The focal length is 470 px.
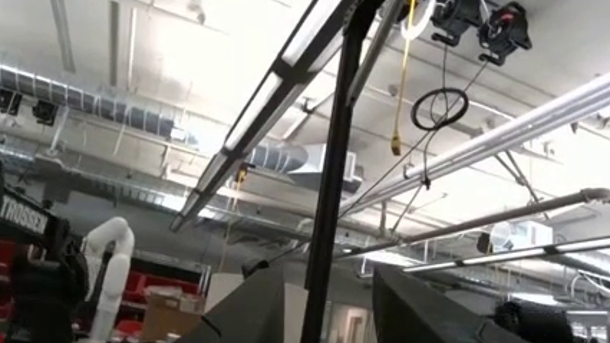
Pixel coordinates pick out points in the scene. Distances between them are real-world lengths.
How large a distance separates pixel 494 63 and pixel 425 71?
1.566 ft

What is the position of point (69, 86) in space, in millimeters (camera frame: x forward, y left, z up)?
(3581, 1815, 648)

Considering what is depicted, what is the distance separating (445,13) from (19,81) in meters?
3.160

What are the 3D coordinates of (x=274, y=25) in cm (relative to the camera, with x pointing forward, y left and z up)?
(281.8, 18.2, 85.9)

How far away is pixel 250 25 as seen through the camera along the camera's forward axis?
286.3 cm

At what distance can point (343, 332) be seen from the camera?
5112mm

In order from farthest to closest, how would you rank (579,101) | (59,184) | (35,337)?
(59,184)
(579,101)
(35,337)

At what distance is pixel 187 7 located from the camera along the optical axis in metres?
2.871

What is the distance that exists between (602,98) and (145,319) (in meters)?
2.449

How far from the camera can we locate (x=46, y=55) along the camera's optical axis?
3.542 metres

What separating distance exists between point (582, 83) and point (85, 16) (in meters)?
3.075

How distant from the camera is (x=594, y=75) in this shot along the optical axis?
99.53 inches

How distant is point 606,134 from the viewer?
8.860 feet

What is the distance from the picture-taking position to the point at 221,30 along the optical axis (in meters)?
2.950

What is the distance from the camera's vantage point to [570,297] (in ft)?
14.860

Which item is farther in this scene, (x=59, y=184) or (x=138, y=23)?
(x=59, y=184)

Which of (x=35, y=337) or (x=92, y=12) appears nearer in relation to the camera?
(x=35, y=337)

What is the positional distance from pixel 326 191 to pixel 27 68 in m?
3.521

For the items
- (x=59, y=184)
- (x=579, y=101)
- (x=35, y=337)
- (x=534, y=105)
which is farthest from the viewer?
(x=59, y=184)

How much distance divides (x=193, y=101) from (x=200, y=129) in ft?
0.756

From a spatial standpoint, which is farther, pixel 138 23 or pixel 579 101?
pixel 138 23

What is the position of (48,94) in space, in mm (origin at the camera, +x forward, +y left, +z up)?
(3648, 2025, 606)

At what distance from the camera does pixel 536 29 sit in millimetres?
2380
